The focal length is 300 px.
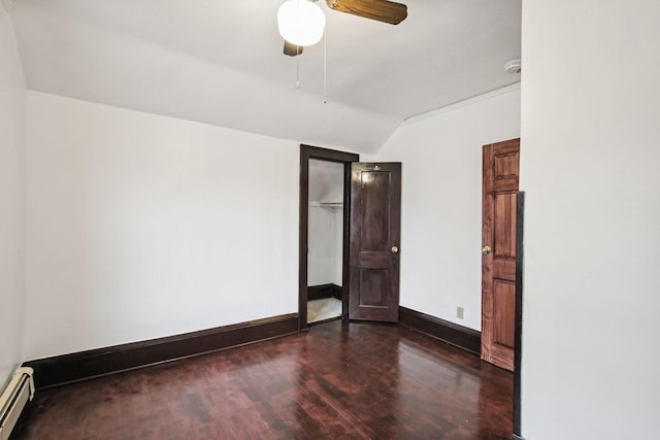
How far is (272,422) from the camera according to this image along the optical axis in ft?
6.56

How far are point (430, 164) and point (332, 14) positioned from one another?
7.30ft

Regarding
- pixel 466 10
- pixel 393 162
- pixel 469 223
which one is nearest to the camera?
pixel 466 10

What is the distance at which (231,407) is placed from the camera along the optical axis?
7.12 feet

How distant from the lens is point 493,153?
290 cm

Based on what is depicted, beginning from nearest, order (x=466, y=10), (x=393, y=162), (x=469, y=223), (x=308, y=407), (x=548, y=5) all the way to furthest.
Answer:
(x=548, y=5)
(x=466, y=10)
(x=308, y=407)
(x=469, y=223)
(x=393, y=162)

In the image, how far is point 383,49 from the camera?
2236 millimetres

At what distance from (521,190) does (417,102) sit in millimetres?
2062

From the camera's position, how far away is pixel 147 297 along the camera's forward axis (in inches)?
109

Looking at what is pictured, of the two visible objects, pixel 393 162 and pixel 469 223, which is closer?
pixel 469 223

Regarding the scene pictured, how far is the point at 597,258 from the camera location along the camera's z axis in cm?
132

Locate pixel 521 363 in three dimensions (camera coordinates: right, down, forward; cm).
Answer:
(100, 75, 157)

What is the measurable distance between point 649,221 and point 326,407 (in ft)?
6.89

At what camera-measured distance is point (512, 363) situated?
270 centimetres

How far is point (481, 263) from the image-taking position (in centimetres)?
308

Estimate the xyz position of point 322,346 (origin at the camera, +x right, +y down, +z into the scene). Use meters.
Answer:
(-0.08, 1.37, 3.24)

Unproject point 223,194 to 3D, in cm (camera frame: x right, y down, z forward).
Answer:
(-113, -27, 317)

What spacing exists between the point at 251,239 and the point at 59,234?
1607mm

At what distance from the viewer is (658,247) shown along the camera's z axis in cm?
117

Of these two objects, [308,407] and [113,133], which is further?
[113,133]

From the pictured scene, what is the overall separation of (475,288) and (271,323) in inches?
88.8

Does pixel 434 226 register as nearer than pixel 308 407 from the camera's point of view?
No

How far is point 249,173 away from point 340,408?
2418 millimetres
